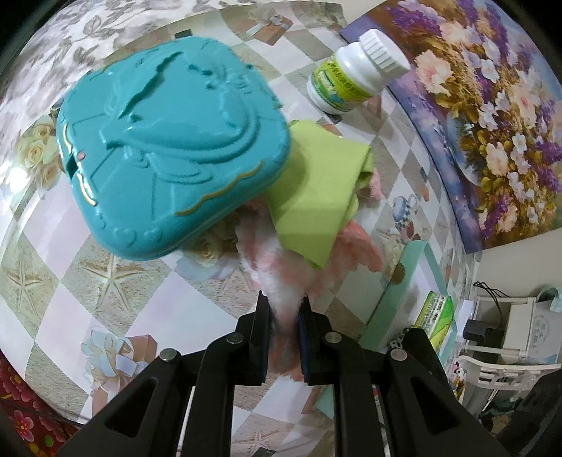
Operator: Of the two, point (386, 311) and the folded green cloth, which is closest to the camera? If something is missing from the image, reply 'skip'.
Robot: The folded green cloth is closest.
Operator: What's the camera depth reading for point (213, 166)? Round it.
Robot: About 6 cm from the camera.
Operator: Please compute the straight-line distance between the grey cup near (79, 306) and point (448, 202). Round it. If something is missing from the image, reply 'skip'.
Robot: skip
Operator: Point to the teal plastic case. If something is missing from the image, reply 'skip'.
Robot: (169, 141)
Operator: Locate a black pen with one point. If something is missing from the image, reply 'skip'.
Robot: skip
Operator: Work out how far point (265, 267) is from the camera's viewpoint. Round it.
Robot: Looks like 10 cm.
Operator: I'm trying to tell which is farther from the camera, point (382, 160) or the fluffy pink-and-white cloth. If something is missing from the image, reply 'skip'.
Robot: Point (382, 160) is deeper.
